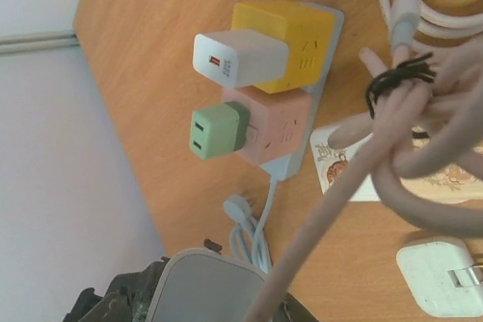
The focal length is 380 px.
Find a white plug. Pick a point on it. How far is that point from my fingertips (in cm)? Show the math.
Where the fingertips would meet: pixel (200, 312), depth ≈ 9.5 cm
White plug: pixel (233, 58), depth ≈ 25.1 cm
Forward = object depth − fingertip depth = 25.1 − 9.5 = 15.6 cm
Right of the fingertips ≈ 2.3 cm
Down from the fingertips ≈ -11.4 cm
Distance = √(forward² + right² + down²) = √(15.6² + 2.3² + (-11.4)²) = 19.5 cm
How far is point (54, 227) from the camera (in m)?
0.728
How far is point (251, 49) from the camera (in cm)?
25.8
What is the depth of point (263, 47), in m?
0.264
